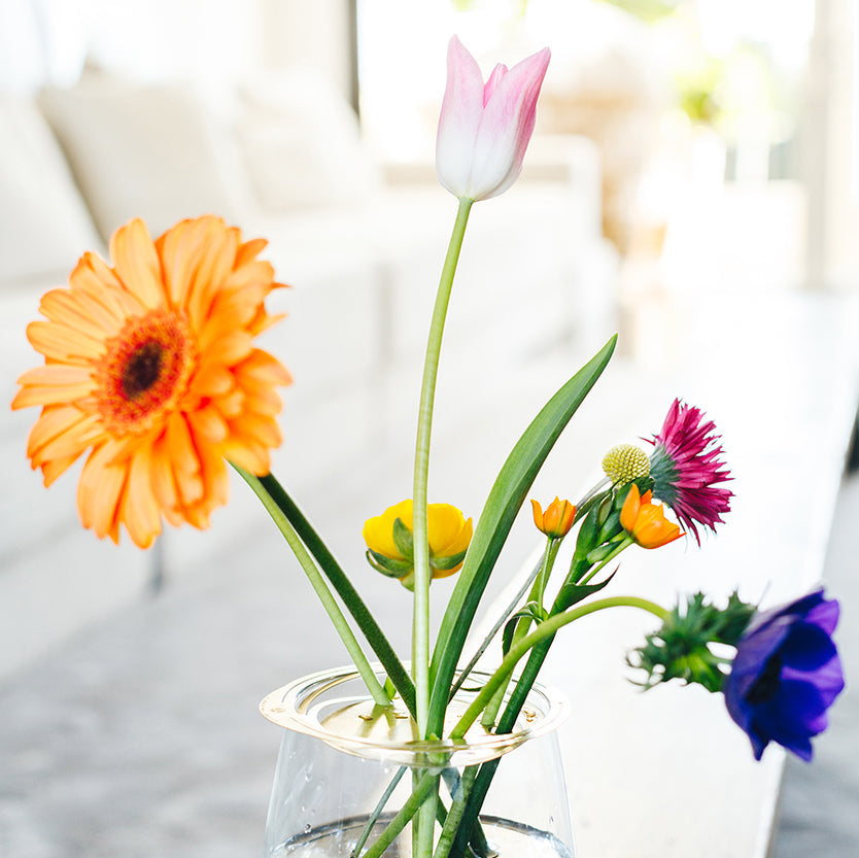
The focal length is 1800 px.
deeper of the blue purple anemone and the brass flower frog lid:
The brass flower frog lid
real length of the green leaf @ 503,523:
16 centimetres
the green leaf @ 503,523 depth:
66 centimetres
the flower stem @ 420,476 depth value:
66 centimetres
